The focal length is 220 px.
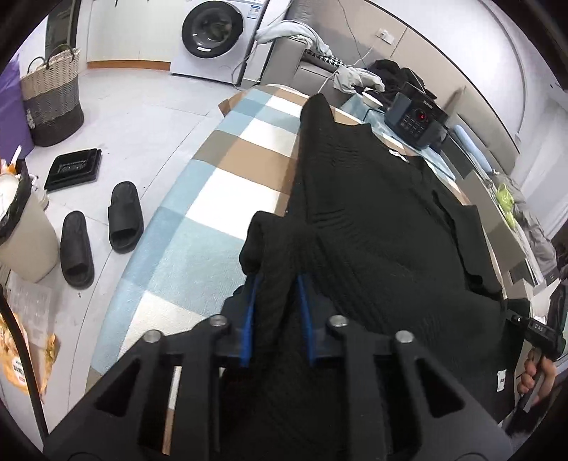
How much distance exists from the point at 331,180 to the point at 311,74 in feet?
4.688

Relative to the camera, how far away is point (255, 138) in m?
0.275

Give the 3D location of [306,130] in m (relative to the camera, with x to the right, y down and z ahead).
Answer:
(0.041, -0.132, 0.288)

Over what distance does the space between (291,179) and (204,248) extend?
0.432 feet

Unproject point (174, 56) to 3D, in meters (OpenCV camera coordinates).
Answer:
(-0.876, -1.423, 1.289)

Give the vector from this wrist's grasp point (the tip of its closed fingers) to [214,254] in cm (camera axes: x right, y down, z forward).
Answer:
(-4.9, -1.1, 3.3)

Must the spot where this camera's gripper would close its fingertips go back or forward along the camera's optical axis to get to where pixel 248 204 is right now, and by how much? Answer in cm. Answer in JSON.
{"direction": "forward", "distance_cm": 7.4}

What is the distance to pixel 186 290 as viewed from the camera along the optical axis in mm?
140

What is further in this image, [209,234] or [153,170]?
[153,170]

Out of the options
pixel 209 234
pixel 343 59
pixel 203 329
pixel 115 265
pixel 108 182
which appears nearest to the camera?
pixel 203 329

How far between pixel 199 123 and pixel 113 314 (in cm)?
127.8

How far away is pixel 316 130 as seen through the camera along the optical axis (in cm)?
28.8

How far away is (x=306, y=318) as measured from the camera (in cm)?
8.7

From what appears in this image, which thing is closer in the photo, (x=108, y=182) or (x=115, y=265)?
(x=115, y=265)

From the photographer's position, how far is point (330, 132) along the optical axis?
31.0cm

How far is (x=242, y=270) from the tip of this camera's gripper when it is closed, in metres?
0.036

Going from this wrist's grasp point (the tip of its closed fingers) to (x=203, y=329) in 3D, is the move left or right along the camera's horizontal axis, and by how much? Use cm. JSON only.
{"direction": "left", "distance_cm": 2.8}

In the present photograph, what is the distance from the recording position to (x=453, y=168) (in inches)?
73.85

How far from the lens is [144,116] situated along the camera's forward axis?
41.01 inches

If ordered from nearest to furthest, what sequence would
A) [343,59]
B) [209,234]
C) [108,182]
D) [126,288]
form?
[126,288]
[209,234]
[108,182]
[343,59]

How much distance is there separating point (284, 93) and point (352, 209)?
1.095ft

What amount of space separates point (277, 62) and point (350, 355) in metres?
1.615

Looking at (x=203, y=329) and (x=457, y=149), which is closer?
(x=203, y=329)

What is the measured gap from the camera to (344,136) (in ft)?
1.141

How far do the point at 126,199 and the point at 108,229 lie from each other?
133mm

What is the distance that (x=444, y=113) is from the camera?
0.724 m

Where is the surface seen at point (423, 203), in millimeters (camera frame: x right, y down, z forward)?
(265, -36, 333)
